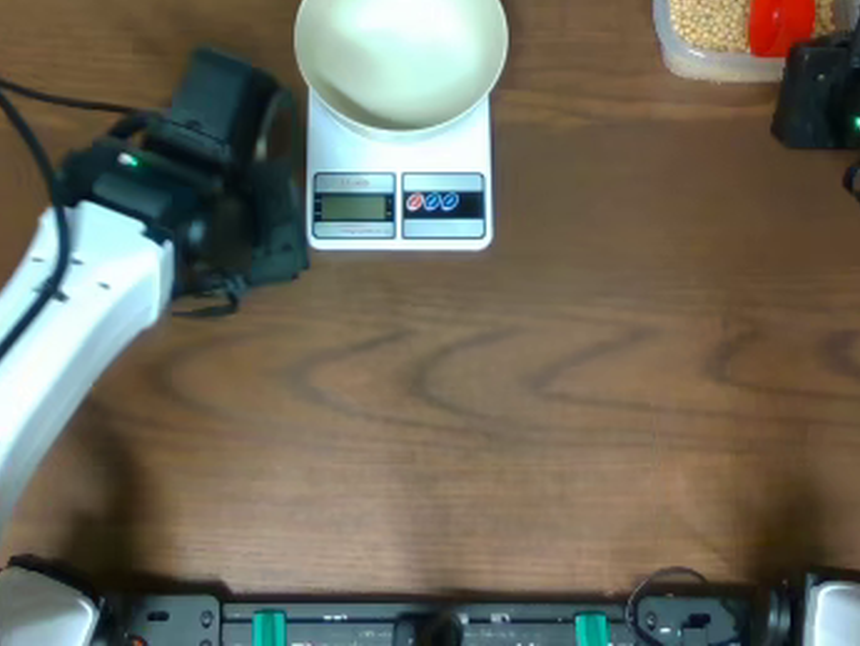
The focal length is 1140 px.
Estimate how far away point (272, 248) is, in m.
0.74
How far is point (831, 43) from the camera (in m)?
0.72
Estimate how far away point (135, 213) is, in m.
0.56
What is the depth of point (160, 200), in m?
0.56
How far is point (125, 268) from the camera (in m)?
0.53
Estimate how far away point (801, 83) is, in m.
0.71
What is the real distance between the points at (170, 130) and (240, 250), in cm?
10.0
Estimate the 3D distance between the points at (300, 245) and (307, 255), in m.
0.008
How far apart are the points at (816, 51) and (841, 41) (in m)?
0.03
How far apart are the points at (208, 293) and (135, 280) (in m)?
0.22
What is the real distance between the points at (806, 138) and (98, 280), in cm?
46.0
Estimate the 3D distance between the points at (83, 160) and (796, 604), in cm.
50.4
